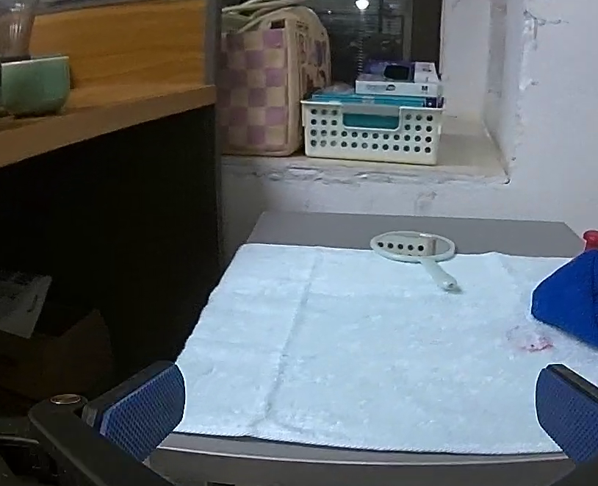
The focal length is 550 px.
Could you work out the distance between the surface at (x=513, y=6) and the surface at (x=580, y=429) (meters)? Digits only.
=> 0.80
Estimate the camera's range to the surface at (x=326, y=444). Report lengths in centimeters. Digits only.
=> 29
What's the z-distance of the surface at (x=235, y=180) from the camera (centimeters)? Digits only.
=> 80
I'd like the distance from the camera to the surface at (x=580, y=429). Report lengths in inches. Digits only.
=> 4
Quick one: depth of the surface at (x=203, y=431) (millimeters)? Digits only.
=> 299
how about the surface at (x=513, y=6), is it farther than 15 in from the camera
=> yes
